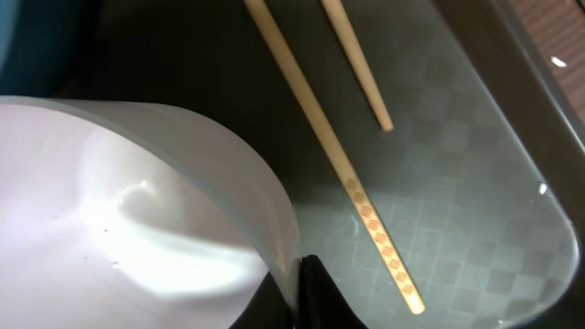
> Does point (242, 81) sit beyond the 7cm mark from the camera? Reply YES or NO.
YES
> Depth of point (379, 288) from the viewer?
14.1cm
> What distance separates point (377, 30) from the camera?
12.0cm
